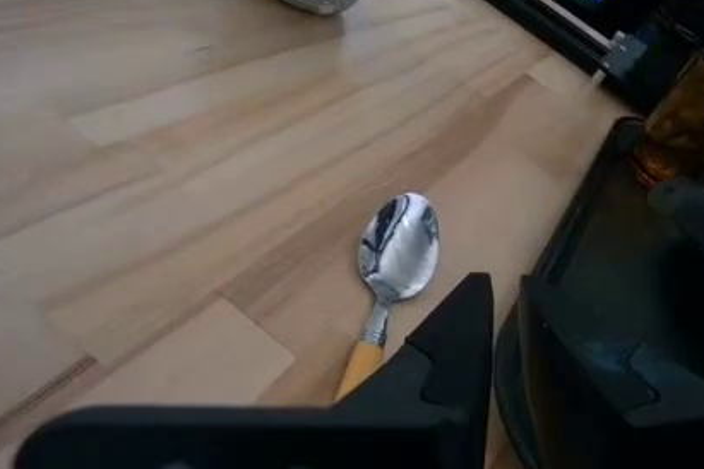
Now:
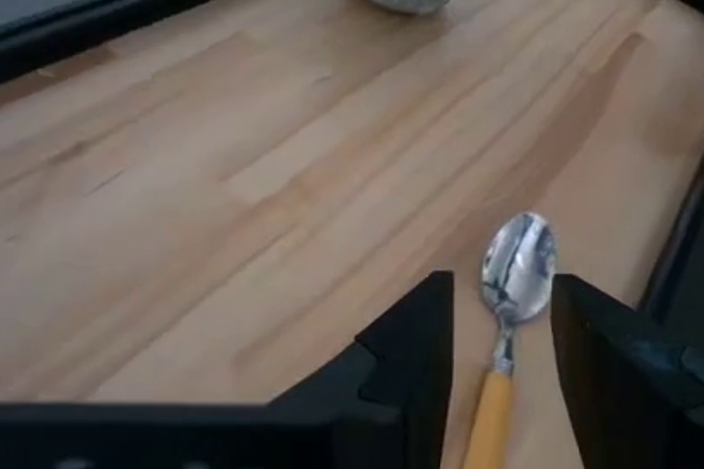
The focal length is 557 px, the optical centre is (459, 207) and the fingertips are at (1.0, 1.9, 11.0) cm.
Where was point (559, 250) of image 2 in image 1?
[440, 235]
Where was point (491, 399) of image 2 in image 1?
[356, 367]
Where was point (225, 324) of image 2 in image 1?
[44, 258]
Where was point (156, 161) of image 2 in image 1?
out of view
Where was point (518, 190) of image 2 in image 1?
[402, 182]
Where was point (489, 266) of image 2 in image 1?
[367, 243]
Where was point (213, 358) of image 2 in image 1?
[23, 291]
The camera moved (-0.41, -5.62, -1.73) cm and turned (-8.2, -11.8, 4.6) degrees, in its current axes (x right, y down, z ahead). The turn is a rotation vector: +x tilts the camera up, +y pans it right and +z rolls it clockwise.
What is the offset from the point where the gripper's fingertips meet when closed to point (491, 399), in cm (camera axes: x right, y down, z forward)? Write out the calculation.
In image 1: (356, 367)
Lens distortion: small
Corrected for the turn = (356, 367) rotated by (8.2, 11.8, -4.6) degrees = (483, 285)
Disparity in y = 285 − 399 = -114 px
Pixels from centre = 285 − 207 = 78 px
Depth = (focal length × move down − pixels from centre × move ahead) ÷ disparity = (557 × (-5.62) − 78 × (-1.73)) ÷ (-114) = (-3130.34 − (-134.94)) ÷ (-114) = -2995.4 ÷ (-114) = 26.3 cm
Right of the camera = (x − centre x) × depth ÷ focal length = (491 − 459) × 26.3 ÷ 557 = 1.5 cm
Down from the camera = (y − centre y) × depth ÷ focal length = (399 − 207) × 26.3 ÷ 557 = 9.1 cm
Offset = (right, down, depth) − fingertips = (1.5, 9.1, 26.3) − (1.0, 1.9, 11.0) = (0.5, 7.2, 15.3) cm
If I closed now, would that point be between the fingertips? no
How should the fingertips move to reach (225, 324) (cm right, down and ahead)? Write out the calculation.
In image 1: (44, 258)
Lens distortion: small
Corrected for the turn = (44, 258) rotated by (8.2, 11.8, -4.6) degrees = (204, 202)
Disparity in y = 202 − 324 = -122 px
Pixels from centre = 202 − 207 = -5 px
Depth = (focal length × move down − pixels from centre × move ahead) ÷ disparity = (557 × (-5.62) − (-5) × (-1.73)) ÷ (-122) = (-3130.34 − 8.65) ÷ (-122) = -3138.99 ÷ (-122) = 25.7 cm
Right of the camera = (x − centre x) × depth ÷ focal length = (225 − 459) × 25.7 ÷ 557 = -10.8 cm
Down from the camera = (y − centre y) × depth ÷ focal length = (324 − 207) × 25.7 ÷ 557 = 5.4 cm
Offset = (right, down, depth) − fingertips = (-10.8, 5.4, 25.7) − (1.0, 1.9, 11.0) = (-11.8, 3.5, 14.7) cm
If I closed now, would that point be between the fingertips? no
